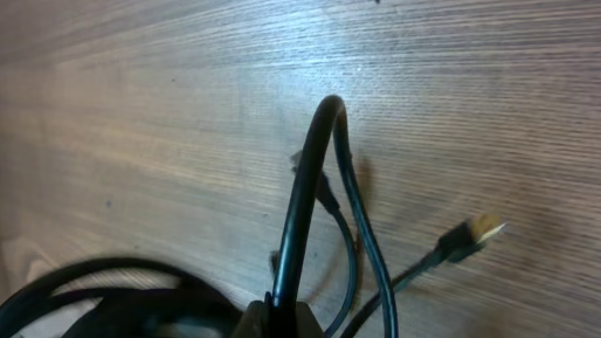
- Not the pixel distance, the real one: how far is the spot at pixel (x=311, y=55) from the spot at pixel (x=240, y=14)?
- 0.069 m
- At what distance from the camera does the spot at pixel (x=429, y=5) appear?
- 0.205 m
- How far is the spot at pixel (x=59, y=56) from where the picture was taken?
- 0.436 m
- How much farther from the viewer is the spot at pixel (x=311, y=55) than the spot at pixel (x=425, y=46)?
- 0.039 m
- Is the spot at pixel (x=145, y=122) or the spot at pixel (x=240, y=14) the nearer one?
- The spot at pixel (x=240, y=14)
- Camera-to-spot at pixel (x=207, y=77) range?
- 0.304 m
